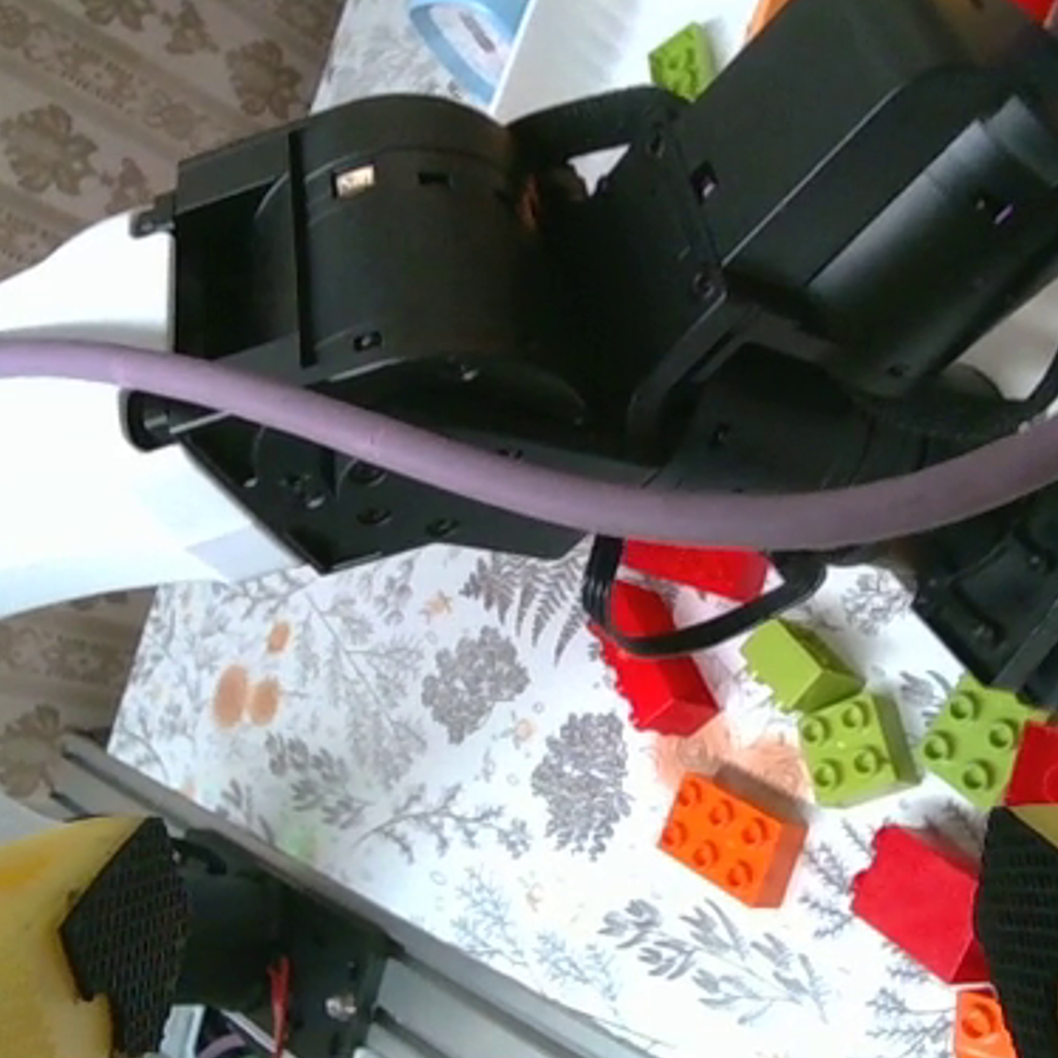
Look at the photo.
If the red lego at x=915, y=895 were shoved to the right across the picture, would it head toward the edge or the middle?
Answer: the edge
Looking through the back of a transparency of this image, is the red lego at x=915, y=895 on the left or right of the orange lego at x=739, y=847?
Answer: left
